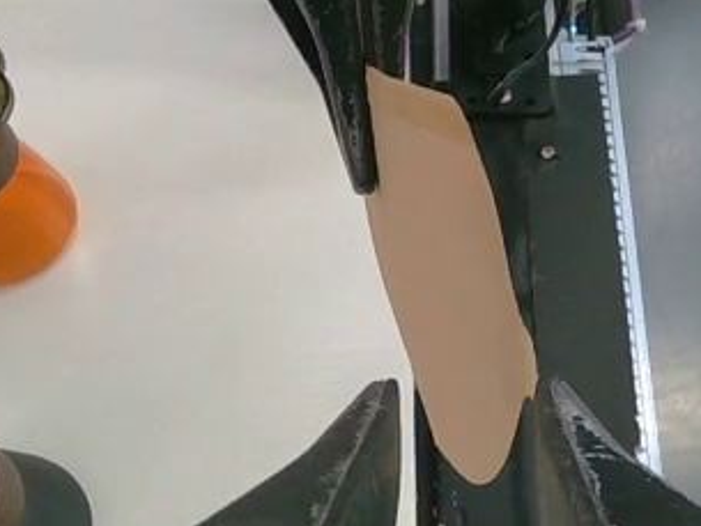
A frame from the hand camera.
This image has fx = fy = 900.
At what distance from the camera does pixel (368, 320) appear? Roughly 55.4cm.
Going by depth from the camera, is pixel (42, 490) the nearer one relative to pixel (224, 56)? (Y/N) Y.
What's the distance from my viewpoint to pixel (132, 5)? Roughly 68.5cm.
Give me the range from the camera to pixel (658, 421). Roughly 50.7cm.
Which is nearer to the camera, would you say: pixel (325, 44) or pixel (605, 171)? Pixel (325, 44).
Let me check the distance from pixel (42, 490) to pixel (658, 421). Roughly 33.9cm.
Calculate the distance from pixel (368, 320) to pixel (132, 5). Roughly 30.7cm.
